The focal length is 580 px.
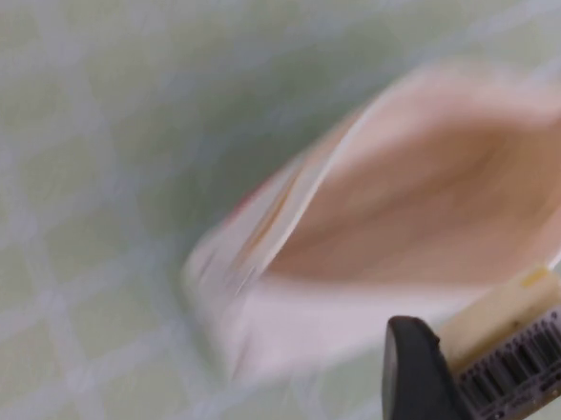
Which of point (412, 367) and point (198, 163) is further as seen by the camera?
point (198, 163)

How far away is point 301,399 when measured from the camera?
28.7 centimetres

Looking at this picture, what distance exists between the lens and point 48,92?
11.82 inches

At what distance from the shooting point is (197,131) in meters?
0.317

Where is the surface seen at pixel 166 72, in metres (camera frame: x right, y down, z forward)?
(-0.062, -0.075, 0.319)

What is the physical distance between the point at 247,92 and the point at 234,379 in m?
0.158

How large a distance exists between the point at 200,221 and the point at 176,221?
12mm

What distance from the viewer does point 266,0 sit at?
346 millimetres

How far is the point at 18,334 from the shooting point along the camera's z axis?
267 millimetres

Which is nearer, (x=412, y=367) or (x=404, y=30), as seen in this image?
(x=412, y=367)

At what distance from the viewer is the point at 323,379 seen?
0.291 meters

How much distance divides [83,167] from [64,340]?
8.6 centimetres

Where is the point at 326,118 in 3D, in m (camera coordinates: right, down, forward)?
(0.027, -0.053, 0.338)

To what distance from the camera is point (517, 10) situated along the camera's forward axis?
38.7 centimetres

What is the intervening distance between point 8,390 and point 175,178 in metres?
0.127

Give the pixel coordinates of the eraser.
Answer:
(516,349)

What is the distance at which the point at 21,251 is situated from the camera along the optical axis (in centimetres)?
27.8
